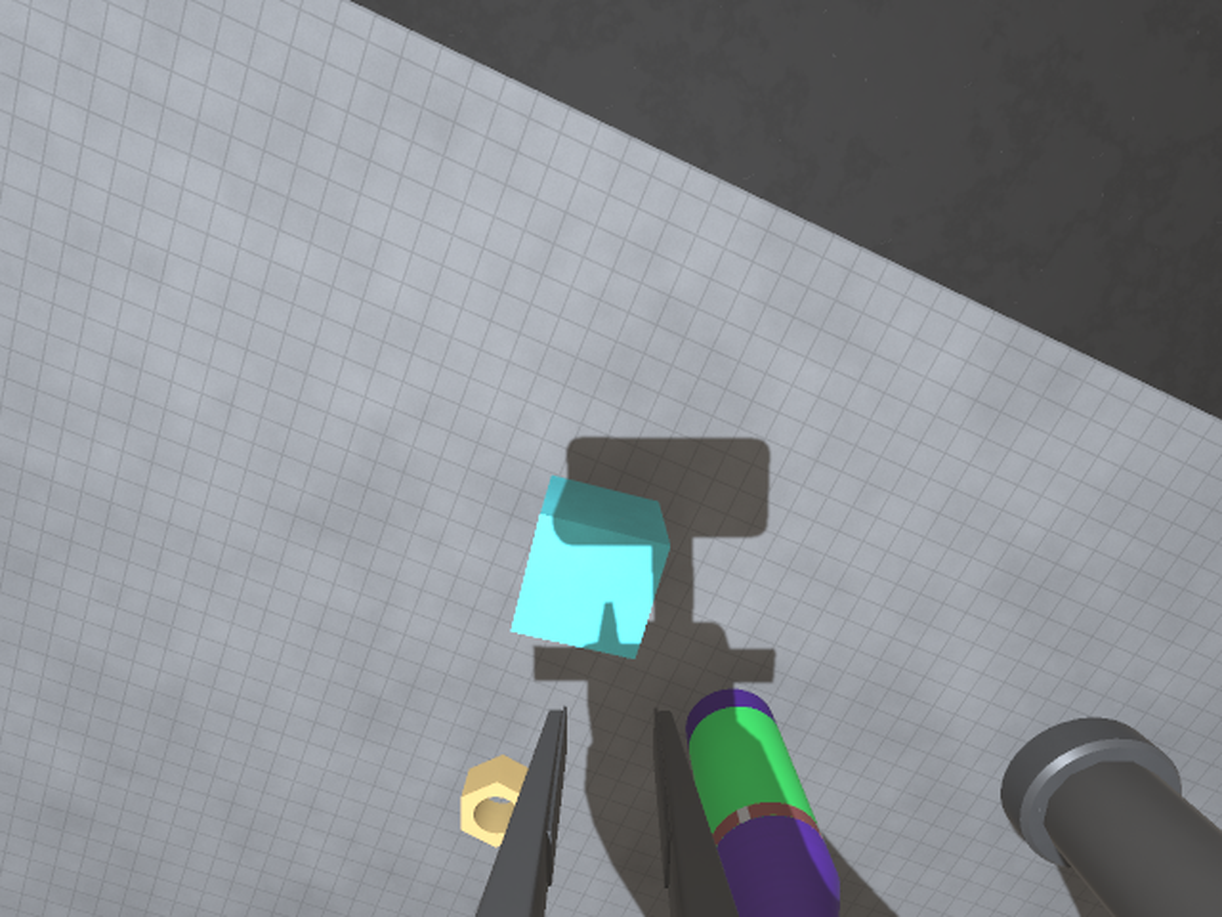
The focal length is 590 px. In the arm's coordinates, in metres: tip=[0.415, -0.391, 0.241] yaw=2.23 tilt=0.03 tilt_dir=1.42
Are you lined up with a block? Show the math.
Block: at (592, 568)
Spot straight below the gripper: (605, 465)
Error right in the image ≈ -0.005 m
Error up in the image ≈ -0.030 m
Image right, in the arm's axes = (cos(yaw), sin(yaw)) = (cos(2.23), sin(2.23)) = (-0.612, 0.790)
Image up, in the arm's axes = (-sin(yaw), cos(yaw)) = (-0.790, -0.612)
Move = error right × image right + error up × image up = -0.005 × (-0.612, 0.790) + (-0.030) × (-0.790, -0.612) = (0.027, 0.014) m
New position = tip + move = (0.415, -0.391) + (0.027, 0.014) = (0.442, -0.377) m
Distance to move = √(0.027² + 0.014²) = 0.030 m
Lined up (within 0.02 m)? 0.030 ≥ 0.02, so no
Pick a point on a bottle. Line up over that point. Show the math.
Bottle: at (758, 810)
Spot straight below the gripper: (605, 465)
Error right in the image ≈ 0.066 m
Error up in the image ≈ -0.129 m
Image right, in the arm's axes = (cos(yaw), sin(yaw)) = (cos(2.23), sin(2.23)) = (-0.612, 0.790)
Image up, in the arm's axes = (-sin(yaw), cos(yaw)) = (-0.790, -0.612)
Move = error right × image right + error up × image up = 0.066 × (-0.612, 0.790) + (-0.129) × (-0.790, -0.612) = (0.062, 0.131) m
New position = tip + move = (0.415, -0.391) + (0.062, 0.131) = (0.477, -0.260) m
Distance to move = √(0.062² + 0.131²) = 0.145 m
Lined up to begin with (within 0.02 m)? 0.145 ≥ 0.02, so no
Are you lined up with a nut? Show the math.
Nut: at (491, 812)
Spot straight below the gripper: (605, 465)
Error right in the image ≈ -0.064 m
Error up in the image ≈ -0.206 m
Image right, in the arm's axes = (cos(yaw), sin(yaw)) = (cos(2.23), sin(2.23)) = (-0.612, 0.790)
Image up, in the arm's axes = (-sin(yaw), cos(yaw)) = (-0.790, -0.612)
Move = error right × image right + error up × image up = -0.064 × (-0.612, 0.790) + (-0.206) × (-0.790, -0.612) = (0.202, 0.076) m
New position = tip + move = (0.415, -0.391) + (0.202, 0.076) = (0.617, -0.315) m
Distance to move = √(0.202² + 0.076²) = 0.216 m
Lined up (within 0.02 m)? 0.216 ≥ 0.02, so no
